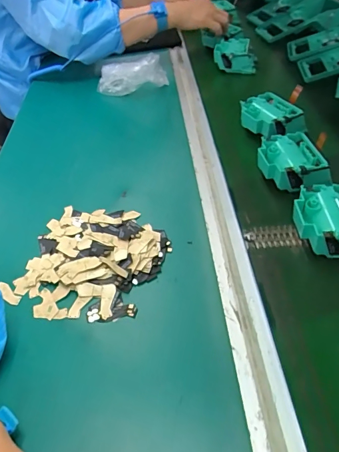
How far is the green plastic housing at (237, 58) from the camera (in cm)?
74.2
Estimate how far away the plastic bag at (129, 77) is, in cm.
67.9
